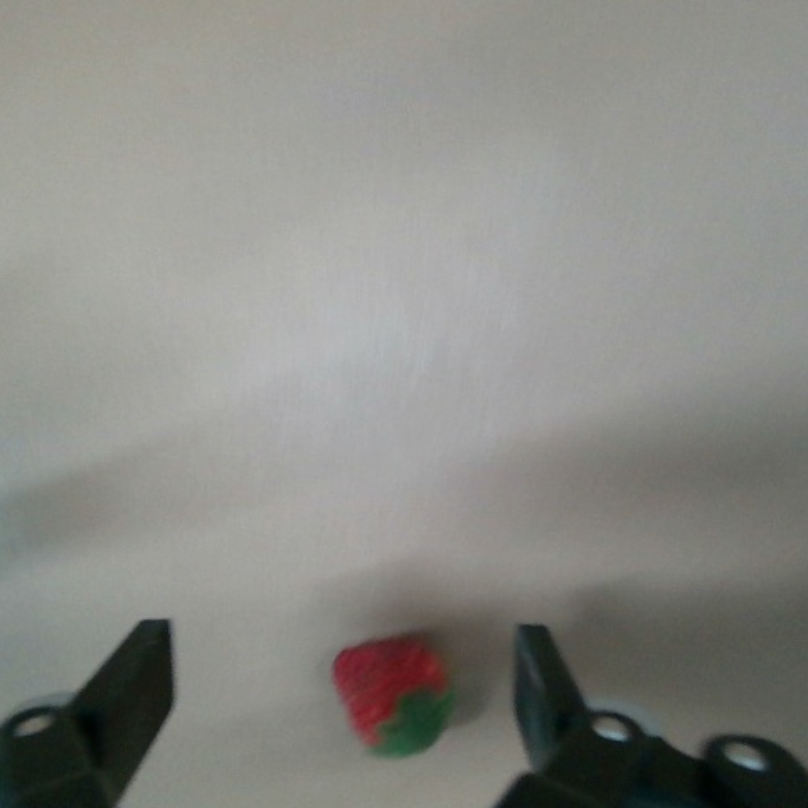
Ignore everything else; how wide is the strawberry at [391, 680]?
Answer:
About 3.1 centimetres across.
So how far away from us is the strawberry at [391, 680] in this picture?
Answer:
19.6 centimetres, roughly.
